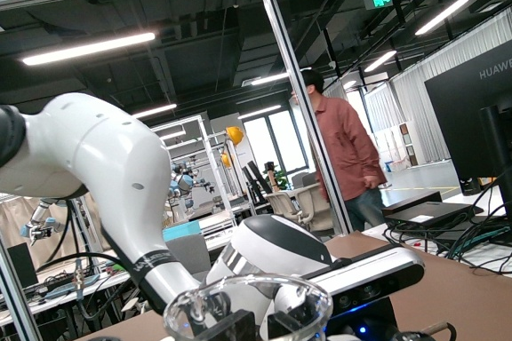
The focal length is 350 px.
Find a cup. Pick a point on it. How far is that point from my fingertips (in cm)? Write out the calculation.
Where the fingertips would meet: at (263, 315), depth ≈ 16.4 cm
Cup: at (247, 333), depth ≈ 13.4 cm
Forward = object depth - fingertip depth = 13.4 - 16.4 = -3.0 cm
Right of the fingertips ≈ -0.4 cm
Down from the fingertips ≈ -0.4 cm
Straight-line distance = √(forward² + right² + down²) = √((-3.0)² + (-0.4)² + (-0.4)²) = 3.1 cm
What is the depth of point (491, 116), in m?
0.777
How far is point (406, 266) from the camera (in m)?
0.224
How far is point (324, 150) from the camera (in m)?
1.354
